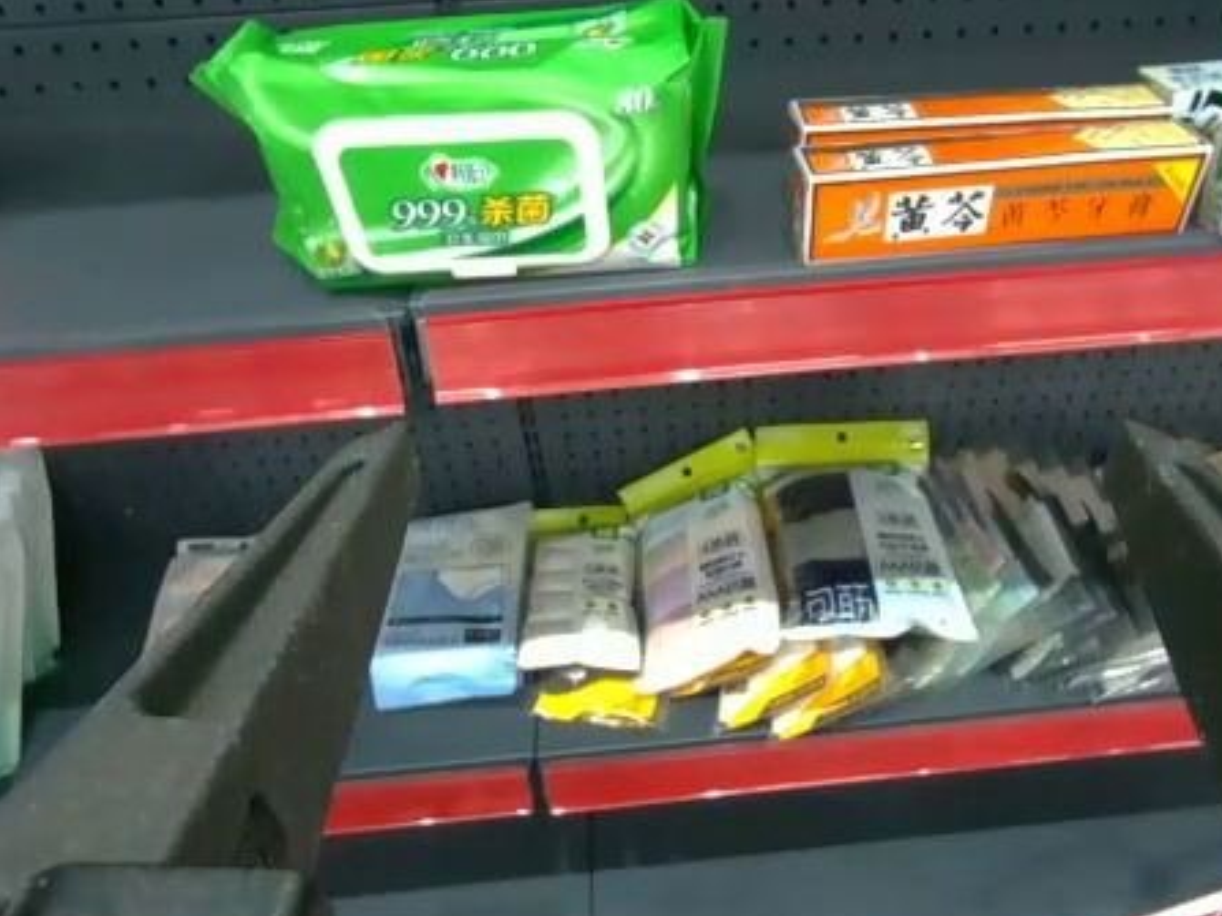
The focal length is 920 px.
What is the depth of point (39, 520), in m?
0.798
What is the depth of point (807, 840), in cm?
105.5
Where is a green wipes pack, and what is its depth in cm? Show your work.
Pixel: (487, 140)
Edges: (265, 157), (710, 128)
Size in pixels = √((710 - 265)² + (157 - 128)²) = 446 px
Actual size ≈ 18.3 cm
Distance = focal length × actual size / size in pixels = 920 × 18.3 / 446 = 37.7 cm
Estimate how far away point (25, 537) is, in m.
0.782
